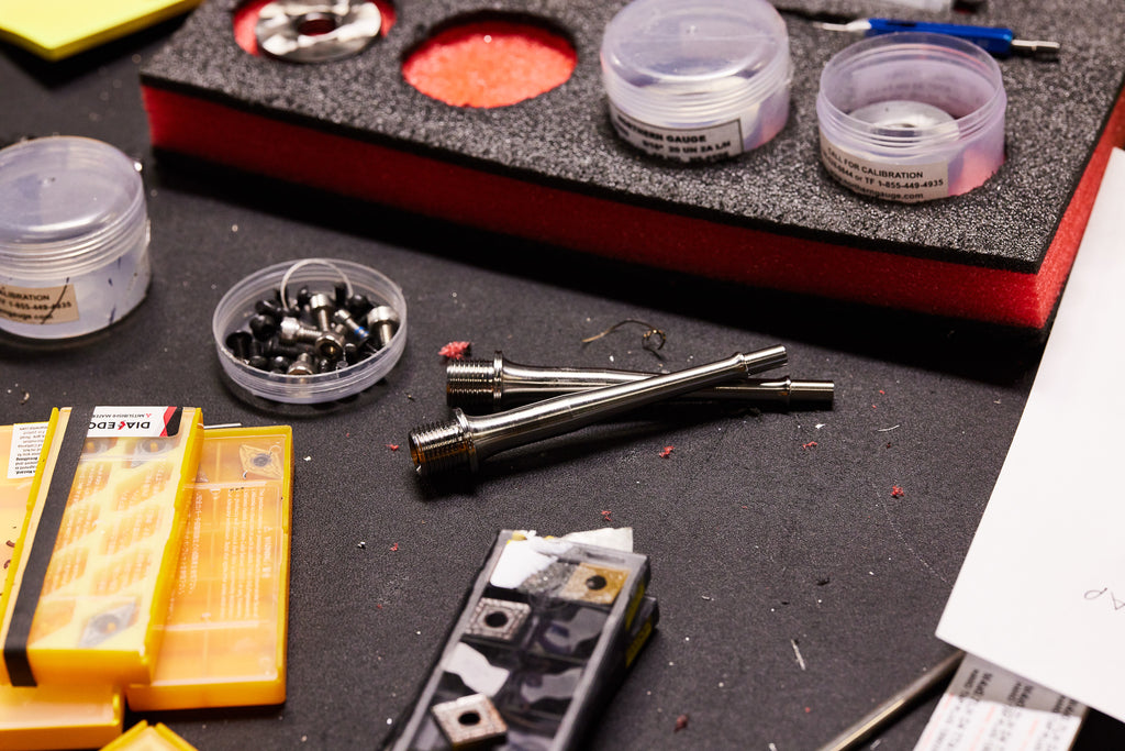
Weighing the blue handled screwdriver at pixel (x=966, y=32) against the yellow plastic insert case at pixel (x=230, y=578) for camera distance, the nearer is the yellow plastic insert case.
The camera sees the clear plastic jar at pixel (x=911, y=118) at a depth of 0.542 meters.
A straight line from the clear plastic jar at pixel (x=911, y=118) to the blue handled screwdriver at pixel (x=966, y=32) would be 0.046 meters long.
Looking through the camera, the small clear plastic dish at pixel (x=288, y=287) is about 0.557 meters away.
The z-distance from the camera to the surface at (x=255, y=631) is 0.457 meters.
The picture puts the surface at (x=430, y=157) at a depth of 0.556 meters.
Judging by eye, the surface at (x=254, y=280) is 0.550 meters from the camera.
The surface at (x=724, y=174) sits 0.536 meters from the camera.
